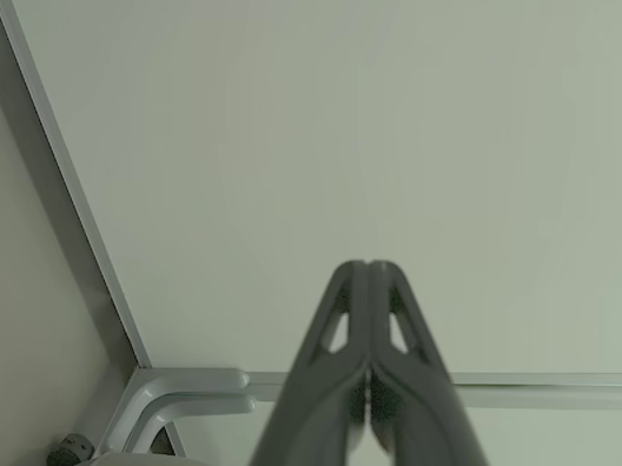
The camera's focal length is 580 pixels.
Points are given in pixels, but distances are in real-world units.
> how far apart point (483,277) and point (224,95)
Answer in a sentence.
Going straight from point (483,277) to point (224,95) covers 0.406 m.
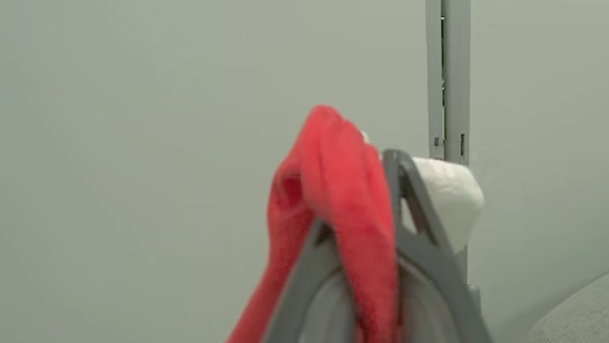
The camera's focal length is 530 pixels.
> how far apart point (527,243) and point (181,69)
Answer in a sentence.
Going straight from point (527,243) to point (181,69) covers 0.679 m.
